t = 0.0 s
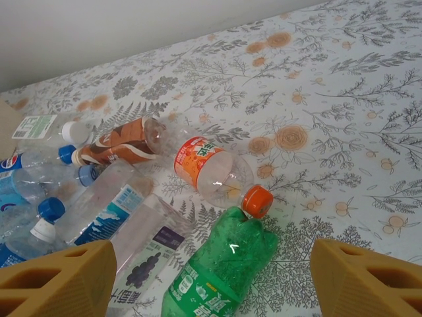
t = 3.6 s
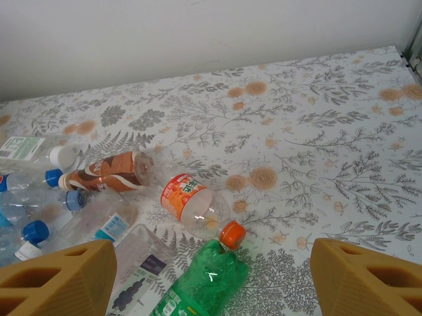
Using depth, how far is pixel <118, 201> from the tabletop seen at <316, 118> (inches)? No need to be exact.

Approximately 13 in.

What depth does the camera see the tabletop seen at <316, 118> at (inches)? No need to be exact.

Approximately 17 in.

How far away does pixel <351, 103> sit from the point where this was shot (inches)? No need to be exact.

Approximately 17 in.

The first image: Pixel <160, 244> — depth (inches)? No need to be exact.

Approximately 11 in.

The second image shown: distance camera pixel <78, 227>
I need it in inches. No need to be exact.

Approximately 14 in.

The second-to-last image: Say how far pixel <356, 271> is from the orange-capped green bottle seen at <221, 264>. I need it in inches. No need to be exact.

Approximately 7 in.

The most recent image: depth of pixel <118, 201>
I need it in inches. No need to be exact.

Approximately 14 in.

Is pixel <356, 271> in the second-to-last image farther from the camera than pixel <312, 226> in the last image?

No.

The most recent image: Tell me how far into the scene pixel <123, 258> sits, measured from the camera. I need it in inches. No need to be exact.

Approximately 11 in.

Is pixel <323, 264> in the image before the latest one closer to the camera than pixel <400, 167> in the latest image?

Yes.

